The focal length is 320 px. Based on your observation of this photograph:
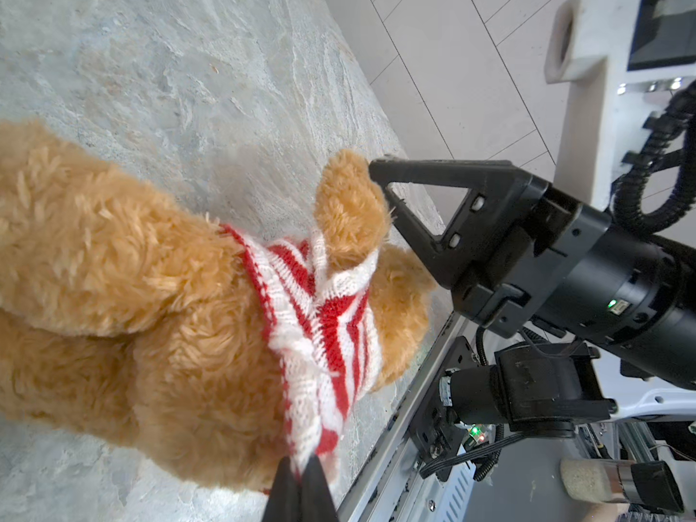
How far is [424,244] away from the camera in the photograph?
0.656ft

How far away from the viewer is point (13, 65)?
0.206 meters

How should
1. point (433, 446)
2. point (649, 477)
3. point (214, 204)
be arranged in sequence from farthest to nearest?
point (649, 477)
point (433, 446)
point (214, 204)

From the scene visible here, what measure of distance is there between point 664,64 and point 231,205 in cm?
27.8

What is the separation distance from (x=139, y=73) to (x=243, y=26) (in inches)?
7.33

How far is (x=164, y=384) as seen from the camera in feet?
0.295

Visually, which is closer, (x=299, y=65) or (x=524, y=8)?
(x=299, y=65)

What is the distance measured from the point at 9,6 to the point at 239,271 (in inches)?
11.86

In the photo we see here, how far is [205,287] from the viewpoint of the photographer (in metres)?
0.097

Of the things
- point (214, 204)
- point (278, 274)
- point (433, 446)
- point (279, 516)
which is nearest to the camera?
point (279, 516)

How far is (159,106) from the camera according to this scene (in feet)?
0.921

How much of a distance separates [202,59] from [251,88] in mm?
58

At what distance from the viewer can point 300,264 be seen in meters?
0.128

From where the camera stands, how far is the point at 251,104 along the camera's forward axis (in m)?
0.372

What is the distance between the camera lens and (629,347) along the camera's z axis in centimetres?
18.9

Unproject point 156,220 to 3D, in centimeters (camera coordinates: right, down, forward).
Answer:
(-5.9, -1.2, 9.2)

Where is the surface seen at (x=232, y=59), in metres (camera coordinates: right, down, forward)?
(-0.137, -0.218, 0.376)

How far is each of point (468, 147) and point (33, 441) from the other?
2.249ft

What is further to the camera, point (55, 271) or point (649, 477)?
point (649, 477)

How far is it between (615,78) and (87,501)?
32.4 cm

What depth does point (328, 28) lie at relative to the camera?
580mm

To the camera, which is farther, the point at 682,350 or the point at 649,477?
the point at 649,477

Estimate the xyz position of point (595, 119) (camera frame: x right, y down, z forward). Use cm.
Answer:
(10.7, -5.7, 16.7)
